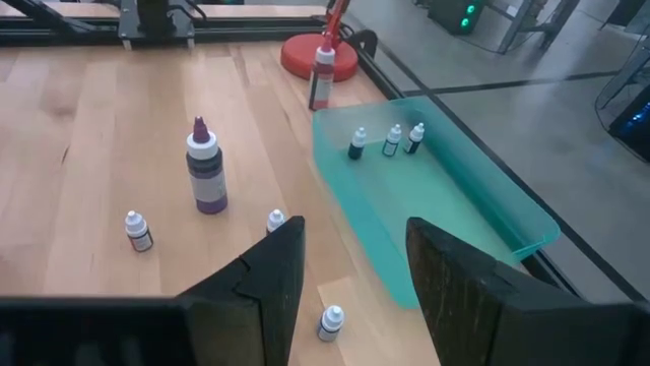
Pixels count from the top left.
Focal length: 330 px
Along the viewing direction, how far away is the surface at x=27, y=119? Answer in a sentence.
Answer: The surface at x=27, y=119 is at a depth of 0.433 m.
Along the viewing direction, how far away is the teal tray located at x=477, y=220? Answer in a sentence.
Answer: The teal tray located at x=477, y=220 is at a depth of 0.418 m.
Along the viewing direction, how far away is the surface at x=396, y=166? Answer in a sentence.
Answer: The surface at x=396, y=166 is at a depth of 0.469 m.
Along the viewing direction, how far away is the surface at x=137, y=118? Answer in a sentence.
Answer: The surface at x=137, y=118 is at a depth of 0.465 m.
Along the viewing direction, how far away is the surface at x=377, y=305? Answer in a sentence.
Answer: The surface at x=377, y=305 is at a depth of 0.325 m.
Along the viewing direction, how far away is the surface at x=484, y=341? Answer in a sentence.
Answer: The surface at x=484, y=341 is at a depth of 0.063 m.
